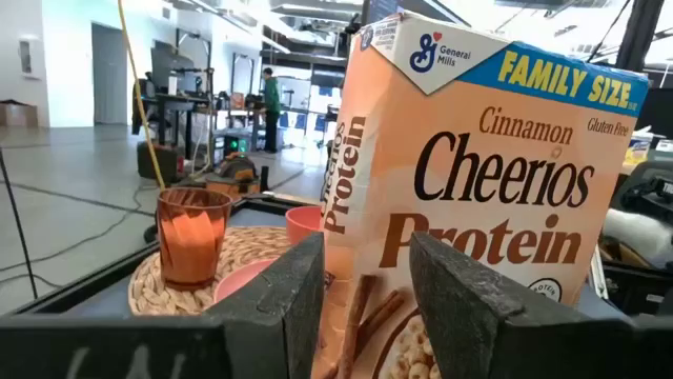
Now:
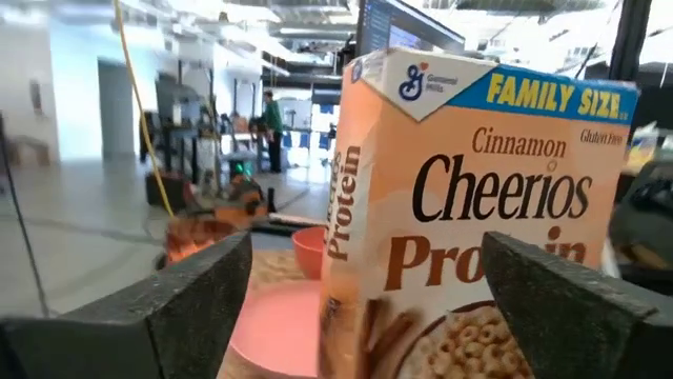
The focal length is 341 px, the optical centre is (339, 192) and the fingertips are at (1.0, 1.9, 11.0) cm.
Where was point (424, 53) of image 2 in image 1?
[438, 22]
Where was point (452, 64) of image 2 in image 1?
[466, 37]
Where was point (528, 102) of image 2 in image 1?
[539, 84]
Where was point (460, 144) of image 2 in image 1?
[467, 123]
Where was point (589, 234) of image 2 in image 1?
[585, 224]
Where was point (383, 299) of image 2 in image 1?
[378, 275]
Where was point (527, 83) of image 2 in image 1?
[540, 64]
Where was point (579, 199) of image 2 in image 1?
[580, 188]
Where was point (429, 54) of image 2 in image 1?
[443, 24]
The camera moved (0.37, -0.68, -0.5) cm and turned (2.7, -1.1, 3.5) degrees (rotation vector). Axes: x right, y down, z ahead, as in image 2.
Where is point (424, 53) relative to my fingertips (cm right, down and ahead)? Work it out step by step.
Match in image 1: (438, 22)
Lens distortion: small
Without the rotation = (438, 22) rotated by (-2.7, 1.1, -3.5) degrees = (433, 35)
Shift in y = 35 - 53 = -18 px
Pixels from centre = 35 - 192 = -157 px
Depth = (focal length * move down - pixels from centre * move ahead) / shift = (341 * (-0.68) - (-157) * (-0.5)) / (-18) = (-231.88 - 78.5) / (-18) = -310.38 / (-18) = 17.2 cm
Right of the camera = (x - centre x) * depth / focal length = (424 - 339) * 17.2 / 341 = 4.3 cm
Down from the camera = (y - centre y) * depth / focal length = (53 - 192) * 17.2 / 341 = -7.0 cm
From the fingertips = (right, down, depth) - fingertips = (4.3, -7.0, 17.2) - (1.0, 1.9, 11.0) = (3.3, -8.9, 6.2) cm
Between the fingers? no
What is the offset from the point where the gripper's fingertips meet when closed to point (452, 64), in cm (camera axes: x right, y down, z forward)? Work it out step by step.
Match in image 1: (466, 37)
Lens distortion: small
Without the rotation = (466, 37) rotated by (-2.7, 1.1, -3.5) degrees = (462, 47)
Shift in y = 47 - 64 = -17 px
Pixels from centre = 47 - 192 = -145 px
Depth = (focal length * move down - pixels from centre * move ahead) / shift = (341 * (-0.68) - (-145) * (-0.5)) / (-17) = (-231.88 - 72.5) / (-17) = -304.38 / (-17) = 17.9 cm
Right of the camera = (x - centre x) * depth / focal length = (452 - 339) * 17.9 / 341 = 5.9 cm
Down from the camera = (y - centre y) * depth / focal length = (64 - 192) * 17.9 / 341 = -6.7 cm
From the fingertips = (right, down, depth) - fingertips = (5.9, -6.7, 17.9) - (1.0, 1.9, 11.0) = (4.9, -8.6, 6.9) cm
Between the fingers? no
